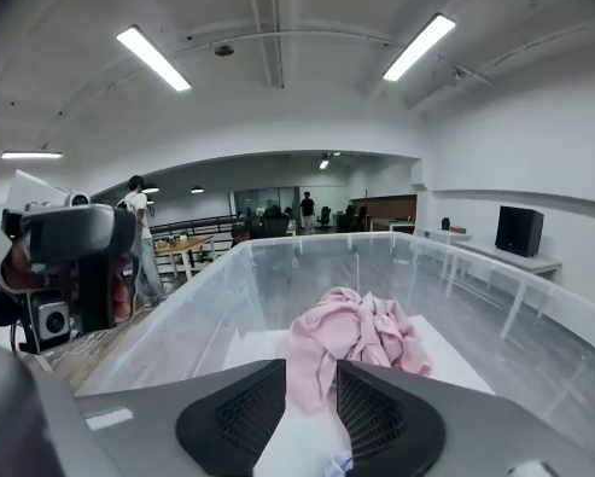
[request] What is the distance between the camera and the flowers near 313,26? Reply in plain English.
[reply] I can't tell, because I don't see any flowers.
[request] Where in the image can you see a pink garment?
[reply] 354,331
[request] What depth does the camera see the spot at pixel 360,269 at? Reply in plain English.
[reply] From the lens, the spot at pixel 360,269 is about 47 centimetres away.
